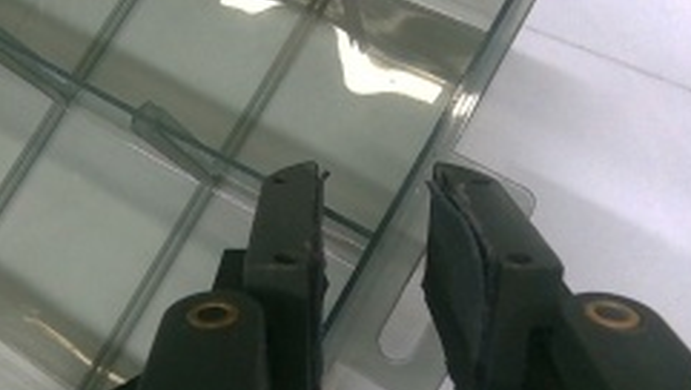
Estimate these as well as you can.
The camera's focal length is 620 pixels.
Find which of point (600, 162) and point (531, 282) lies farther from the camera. point (600, 162)
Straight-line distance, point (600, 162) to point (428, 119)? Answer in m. 0.039
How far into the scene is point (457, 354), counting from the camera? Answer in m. 0.088
